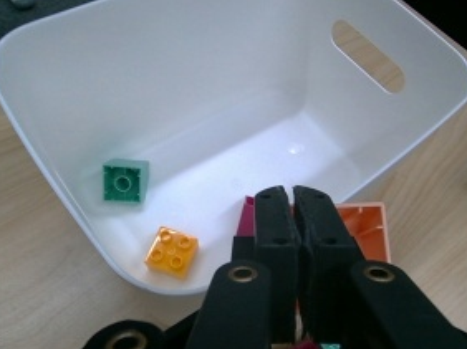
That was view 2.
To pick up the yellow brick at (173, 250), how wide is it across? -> About 0.034 metres
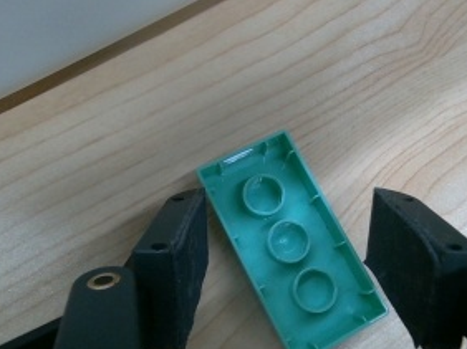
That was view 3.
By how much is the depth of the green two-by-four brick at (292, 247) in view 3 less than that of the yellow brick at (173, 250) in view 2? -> 0.173 metres
